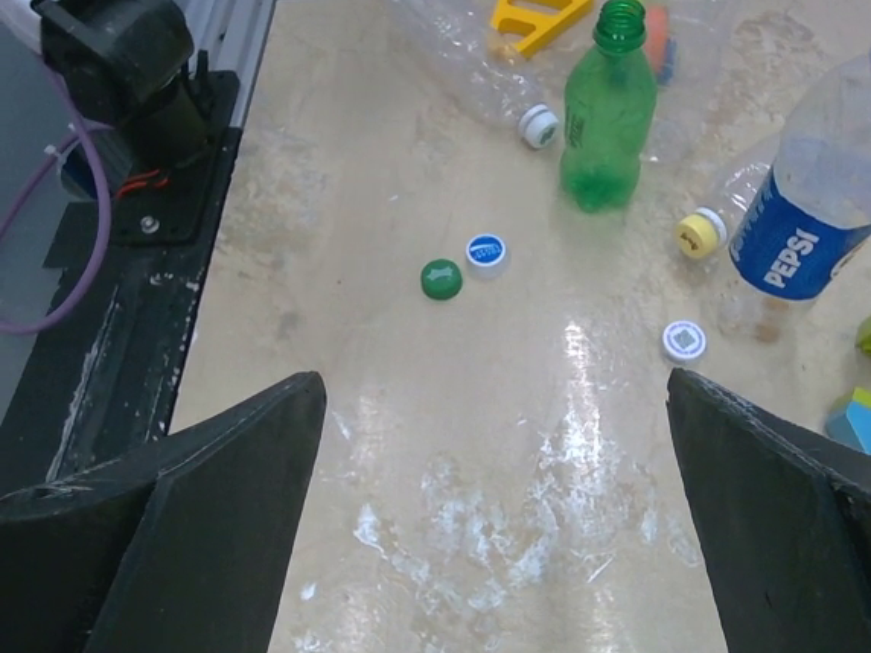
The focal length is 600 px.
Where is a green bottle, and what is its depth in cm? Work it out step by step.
Pixel: (611, 90)
Endpoints: (564, 102), (654, 107)
Size in the image = √((654 − 564)² + (107 − 102)²) = 90 px
Actual size ≈ 5.9 cm
Depth = focal length × actual size / size in the image = 600 × 5.9 / 90 = 39.3 cm
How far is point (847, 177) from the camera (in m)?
0.28
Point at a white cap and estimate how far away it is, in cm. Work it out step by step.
Pixel: (539, 122)
Endpoints: (524, 141), (552, 113)
Size in the image = √((552 − 524)² + (141 − 113)²) = 40 px
Actual size ≈ 3.1 cm
Depth = focal length × actual size / size in the image = 600 × 3.1 / 40 = 46.5 cm
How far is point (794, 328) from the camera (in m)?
0.42
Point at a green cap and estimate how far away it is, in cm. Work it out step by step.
Pixel: (442, 280)
Endpoints: (421, 279), (462, 279)
Size in the image = 462 − 421 = 41 px
Actual size ≈ 3.0 cm
Depth = focal length × actual size / size in the image = 600 × 3.0 / 41 = 43.9 cm
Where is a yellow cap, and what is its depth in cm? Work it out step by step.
Pixel: (698, 236)
Endpoints: (688, 217), (707, 255)
Size in the image = √((707 − 688)² + (255 − 217)²) = 42 px
Actual size ≈ 2.9 cm
Depth = focal length × actual size / size in the image = 600 × 2.9 / 42 = 41.4 cm
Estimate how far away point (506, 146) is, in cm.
51.1
